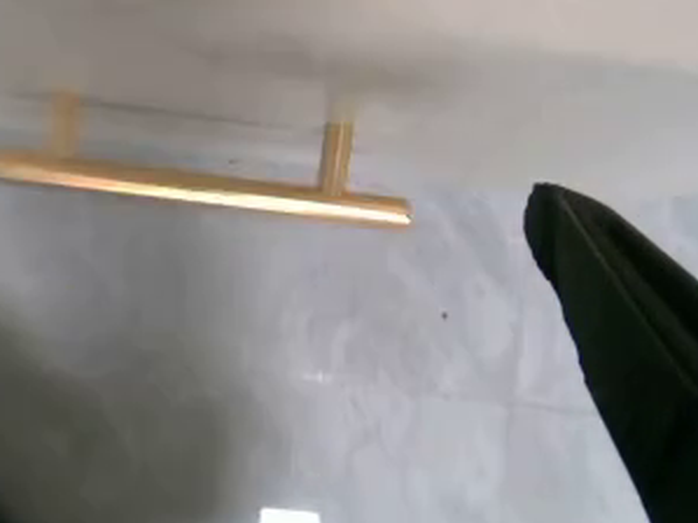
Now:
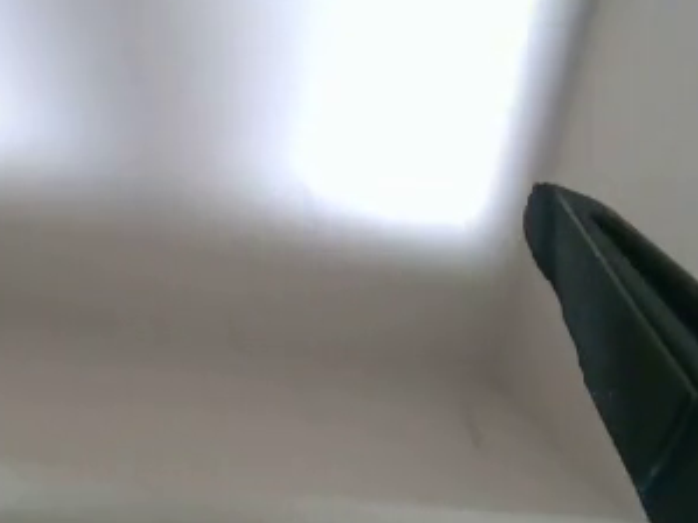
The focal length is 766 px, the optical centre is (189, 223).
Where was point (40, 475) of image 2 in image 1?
out of view
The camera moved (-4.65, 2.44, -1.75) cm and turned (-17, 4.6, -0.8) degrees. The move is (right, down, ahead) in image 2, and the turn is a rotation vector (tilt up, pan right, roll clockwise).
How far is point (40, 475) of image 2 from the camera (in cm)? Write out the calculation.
Same point in image 1: out of view, so can't triangulate
Depth ≈ 25.0 cm
